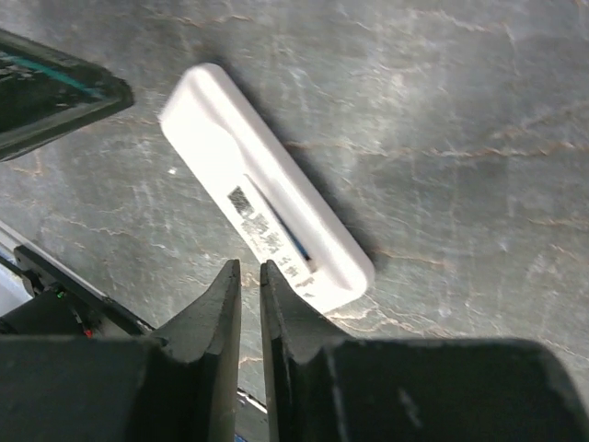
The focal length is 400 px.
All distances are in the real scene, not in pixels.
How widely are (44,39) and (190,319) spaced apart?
25.9cm

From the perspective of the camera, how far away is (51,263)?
39.6 cm

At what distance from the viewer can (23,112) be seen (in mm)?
144

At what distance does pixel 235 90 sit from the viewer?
7.22 inches

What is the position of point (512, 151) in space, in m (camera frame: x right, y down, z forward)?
(0.075, -0.024, 0.145)

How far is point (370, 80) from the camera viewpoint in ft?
0.520

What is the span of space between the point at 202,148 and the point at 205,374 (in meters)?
0.145

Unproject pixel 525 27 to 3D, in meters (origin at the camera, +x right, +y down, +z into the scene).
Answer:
(0.071, -0.059, 0.129)

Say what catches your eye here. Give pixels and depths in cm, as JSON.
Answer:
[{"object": "remote", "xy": [235, 166], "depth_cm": 18.2}]

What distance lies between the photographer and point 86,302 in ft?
1.196

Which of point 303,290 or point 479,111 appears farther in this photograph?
point 303,290

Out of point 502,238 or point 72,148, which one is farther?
point 72,148

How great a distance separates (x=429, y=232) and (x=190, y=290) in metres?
0.177

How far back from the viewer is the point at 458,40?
0.139 m

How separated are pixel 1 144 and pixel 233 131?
3.61 inches

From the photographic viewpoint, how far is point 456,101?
147 millimetres

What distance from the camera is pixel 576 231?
14.6 cm

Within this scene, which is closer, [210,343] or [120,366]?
[120,366]
